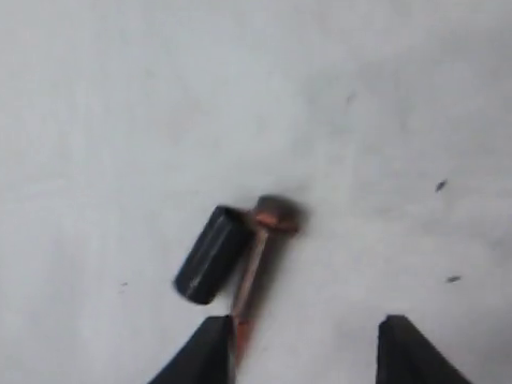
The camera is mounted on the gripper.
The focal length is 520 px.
Give me the range from the camera to the white cloth at (491, 105). Measure in mm. No need to be exact. Return JSON.
Answer:
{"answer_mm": 175}
Give me the range from the camera to the bolt at (254, 267). Measure in mm. No need to be exact. Return JSON.
Answer:
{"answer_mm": 200}
Give me the range from the camera to the sleeve at (210, 254). Measure in mm. No need to be exact. Return JSON.
Answer:
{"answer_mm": 198}
Judging by the image, how wide do you think the sleeve at (210, 254) is, in mm? No need to be exact. Return JSON.
Answer:
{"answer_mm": 18}
What is the length of the sleeve at (210, 254) at its widest or tallest, whichever is longer, in mm? No need to be exact. Return JSON.
Answer:
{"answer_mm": 40}
How far from the sleeve at (210, 254) is the bolt at (254, 267), in mm? No need to be exact. Return JSON.
Answer:
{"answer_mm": 17}
